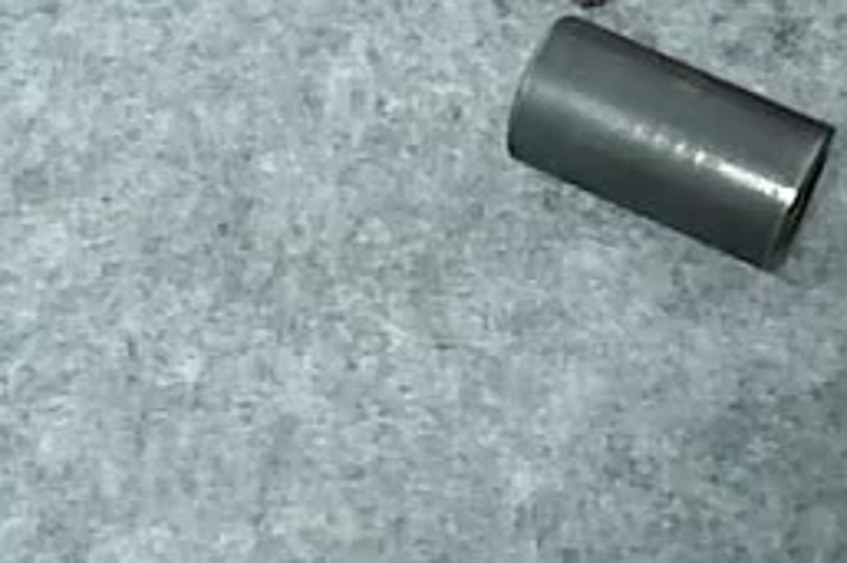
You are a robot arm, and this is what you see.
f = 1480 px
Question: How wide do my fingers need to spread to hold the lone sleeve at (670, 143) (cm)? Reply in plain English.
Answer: The lone sleeve at (670, 143) measures 1.7 centimeters across.

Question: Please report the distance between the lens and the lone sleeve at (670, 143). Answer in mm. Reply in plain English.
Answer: Relative to the camera, the lone sleeve at (670, 143) sits at a depth of 164 millimeters.

